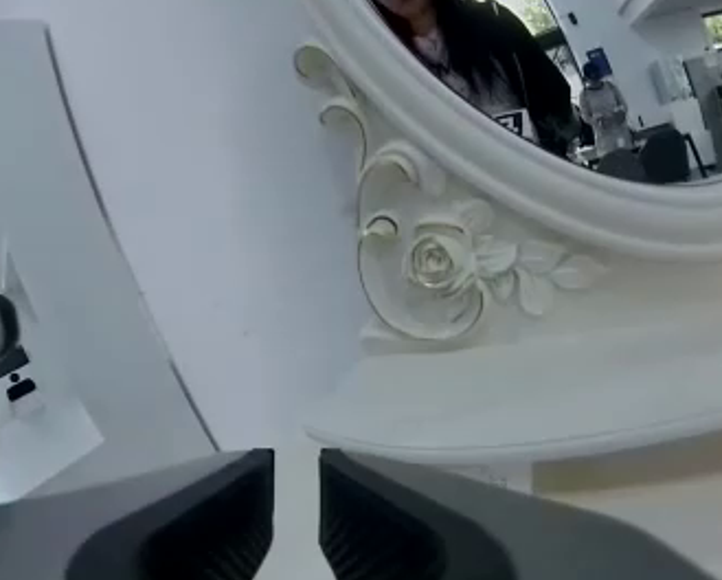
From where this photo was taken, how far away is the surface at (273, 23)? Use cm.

31.9cm

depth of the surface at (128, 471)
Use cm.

61.2cm

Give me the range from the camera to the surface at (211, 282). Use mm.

559mm

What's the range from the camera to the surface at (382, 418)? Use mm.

269mm

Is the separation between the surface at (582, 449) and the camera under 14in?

yes

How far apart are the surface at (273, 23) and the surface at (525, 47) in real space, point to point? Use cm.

27.9cm

